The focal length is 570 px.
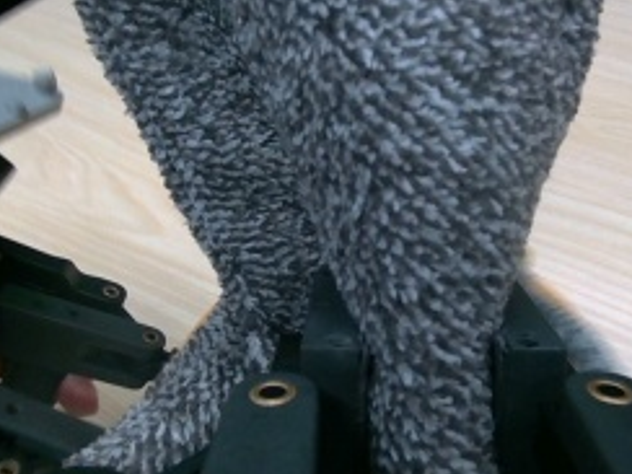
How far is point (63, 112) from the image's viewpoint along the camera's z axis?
0.40 m

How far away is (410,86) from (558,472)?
0.05 metres

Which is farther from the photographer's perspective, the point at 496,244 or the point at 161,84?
the point at 161,84

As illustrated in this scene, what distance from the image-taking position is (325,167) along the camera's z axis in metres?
0.08

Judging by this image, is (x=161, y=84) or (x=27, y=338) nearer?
(x=161, y=84)

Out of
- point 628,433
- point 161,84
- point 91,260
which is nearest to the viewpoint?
point 628,433

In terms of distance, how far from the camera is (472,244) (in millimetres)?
71

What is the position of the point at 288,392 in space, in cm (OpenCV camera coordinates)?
(-0.3, 2.0, 7.2)

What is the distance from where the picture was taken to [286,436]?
6.3cm

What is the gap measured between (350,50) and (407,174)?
1.7 cm

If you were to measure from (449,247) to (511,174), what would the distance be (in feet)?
0.04

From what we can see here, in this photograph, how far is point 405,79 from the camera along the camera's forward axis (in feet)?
0.22

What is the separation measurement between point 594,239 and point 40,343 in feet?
0.81

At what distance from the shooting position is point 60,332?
0.562ft

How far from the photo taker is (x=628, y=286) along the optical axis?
255 mm

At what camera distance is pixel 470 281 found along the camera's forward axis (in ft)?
0.24

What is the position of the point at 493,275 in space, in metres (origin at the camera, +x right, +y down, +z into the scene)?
(0.023, 0.005, 0.073)
